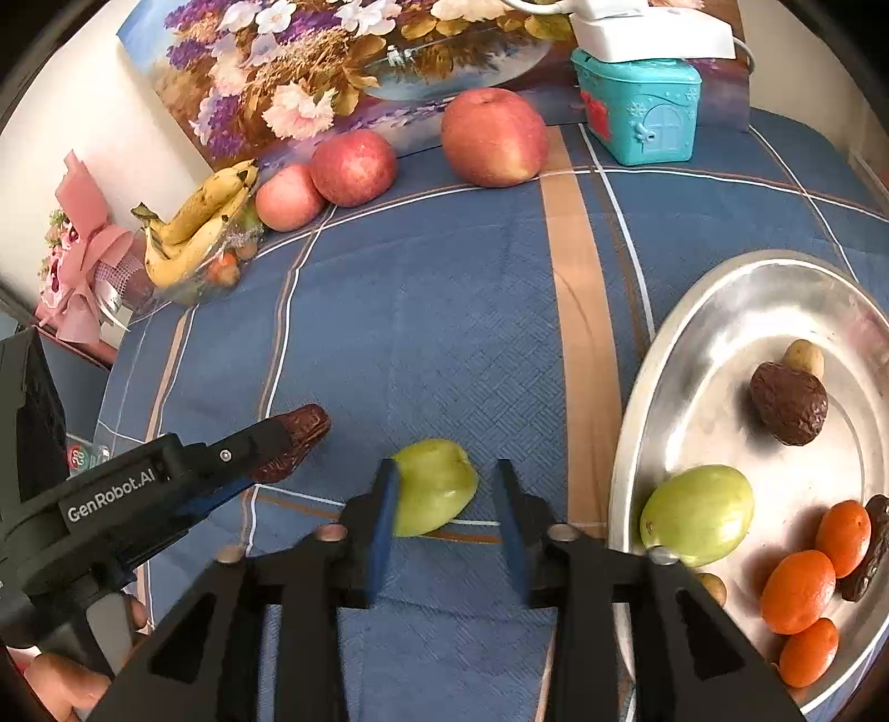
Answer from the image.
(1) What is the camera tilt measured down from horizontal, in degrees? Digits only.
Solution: 59
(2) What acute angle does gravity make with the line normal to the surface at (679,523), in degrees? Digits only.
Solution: 12
